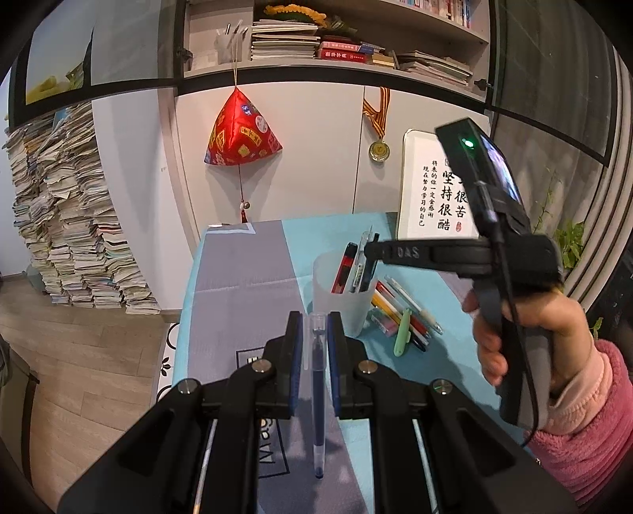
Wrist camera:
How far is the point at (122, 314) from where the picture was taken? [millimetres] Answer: roughly 866 millimetres
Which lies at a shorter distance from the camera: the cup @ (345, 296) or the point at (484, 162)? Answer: the point at (484, 162)
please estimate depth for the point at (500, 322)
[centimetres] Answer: roughly 12.1 centimetres
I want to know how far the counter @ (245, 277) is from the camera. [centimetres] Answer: roughly 38.8 centimetres
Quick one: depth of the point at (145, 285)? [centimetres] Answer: roughly 83.4 centimetres
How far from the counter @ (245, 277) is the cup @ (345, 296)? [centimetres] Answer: roughly 20.1 centimetres
